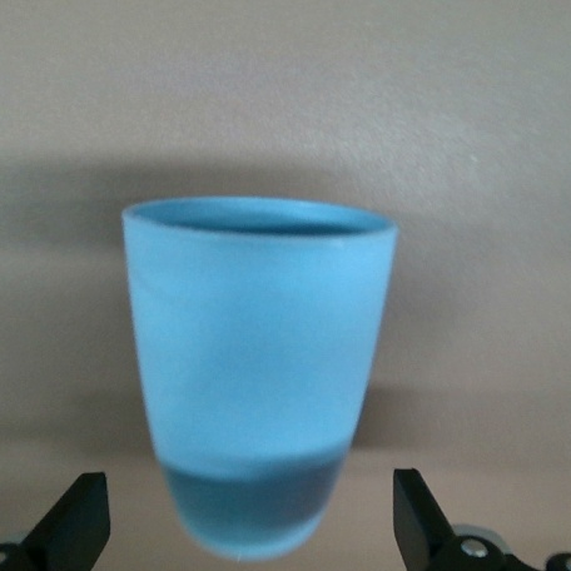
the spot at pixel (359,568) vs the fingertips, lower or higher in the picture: lower
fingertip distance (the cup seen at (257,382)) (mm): 62
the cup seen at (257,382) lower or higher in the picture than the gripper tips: higher
